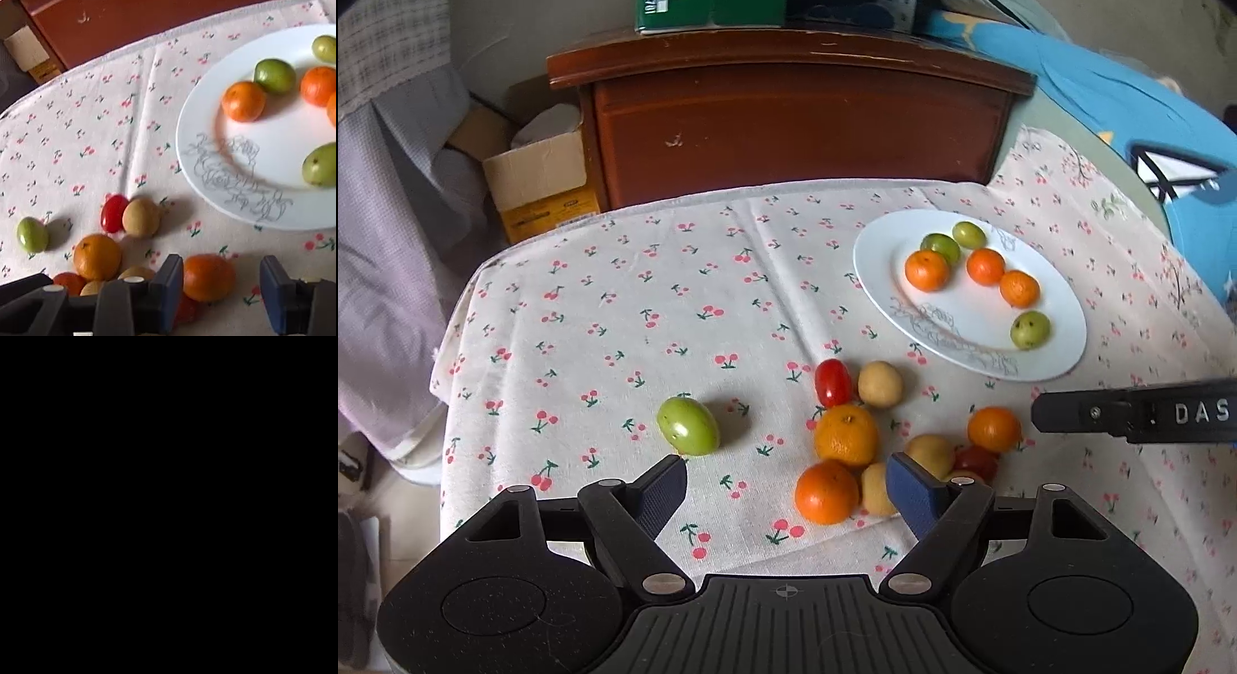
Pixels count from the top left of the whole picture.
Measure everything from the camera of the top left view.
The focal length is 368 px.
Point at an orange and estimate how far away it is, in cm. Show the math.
Location: (208, 278)
Edges: (209, 254), (209, 303)
Size in pixels = 303 - 254 = 49 px
Physical size ≈ 2.8 cm
Distance from the camera = focal length · physical size / size in pixels = 368 · 2.8 / 49 = 21.0 cm
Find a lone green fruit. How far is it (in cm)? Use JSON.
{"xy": [31, 235], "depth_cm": 26.8}
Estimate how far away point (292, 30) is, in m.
0.318
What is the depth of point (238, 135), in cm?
27.8
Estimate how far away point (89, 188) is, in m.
0.304
